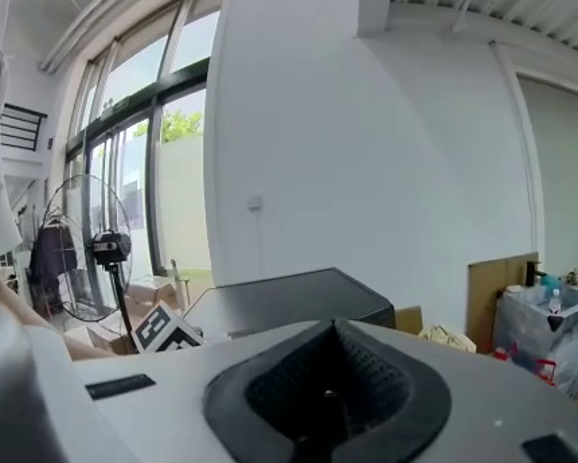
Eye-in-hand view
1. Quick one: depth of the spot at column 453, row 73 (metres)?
0.878 m
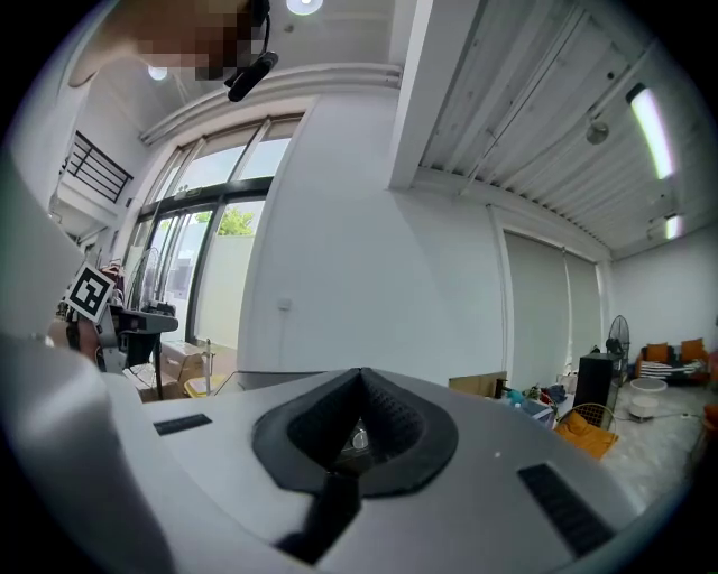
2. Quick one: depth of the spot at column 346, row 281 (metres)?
1.319 m
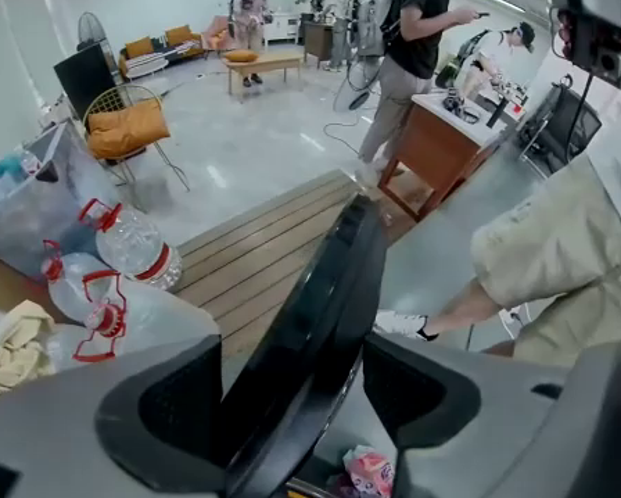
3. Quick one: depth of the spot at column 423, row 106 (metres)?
0.856 m
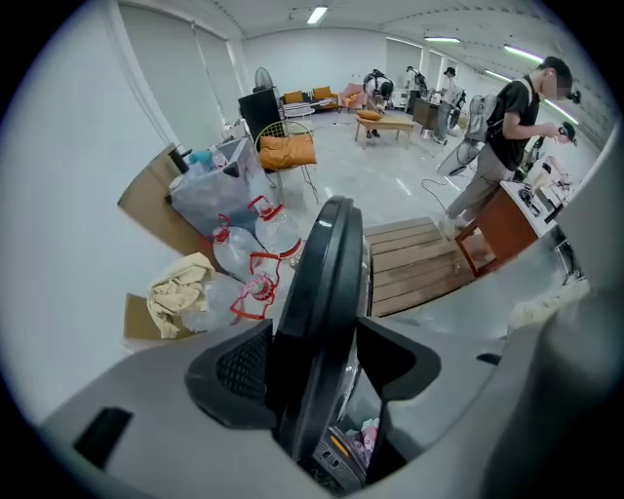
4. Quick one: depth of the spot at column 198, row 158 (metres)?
0.823 m
